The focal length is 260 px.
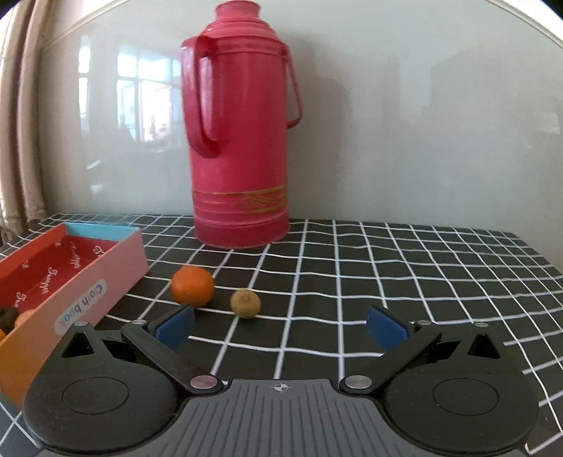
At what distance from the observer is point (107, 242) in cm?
29.6

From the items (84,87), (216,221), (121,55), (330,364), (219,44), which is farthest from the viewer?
(84,87)

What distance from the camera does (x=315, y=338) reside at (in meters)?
0.209

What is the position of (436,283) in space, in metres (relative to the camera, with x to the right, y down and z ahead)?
(0.187, 0.049, 0.271)

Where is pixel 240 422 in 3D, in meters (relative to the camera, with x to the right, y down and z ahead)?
(-0.008, 0.036, 0.044)

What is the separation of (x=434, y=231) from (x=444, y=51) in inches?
13.74

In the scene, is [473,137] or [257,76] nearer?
[257,76]

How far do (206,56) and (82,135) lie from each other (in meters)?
0.466

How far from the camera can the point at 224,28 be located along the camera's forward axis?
25.1 centimetres

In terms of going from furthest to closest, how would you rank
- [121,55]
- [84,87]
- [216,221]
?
[84,87]
[121,55]
[216,221]

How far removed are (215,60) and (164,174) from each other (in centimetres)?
29.7

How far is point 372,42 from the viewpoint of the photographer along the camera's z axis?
0.341m

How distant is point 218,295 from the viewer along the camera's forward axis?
0.262 m

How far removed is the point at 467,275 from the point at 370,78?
349 mm

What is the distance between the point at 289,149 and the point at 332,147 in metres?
0.075

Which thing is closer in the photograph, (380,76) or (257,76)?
(257,76)

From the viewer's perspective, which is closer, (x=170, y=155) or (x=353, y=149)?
(x=353, y=149)

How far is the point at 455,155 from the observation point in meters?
0.394

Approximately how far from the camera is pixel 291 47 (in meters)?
0.367

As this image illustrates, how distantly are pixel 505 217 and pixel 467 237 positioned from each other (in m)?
0.162

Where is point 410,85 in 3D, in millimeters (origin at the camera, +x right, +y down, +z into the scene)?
(230, -277, 361)

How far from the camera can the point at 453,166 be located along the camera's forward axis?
0.401m

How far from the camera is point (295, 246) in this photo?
0.364m
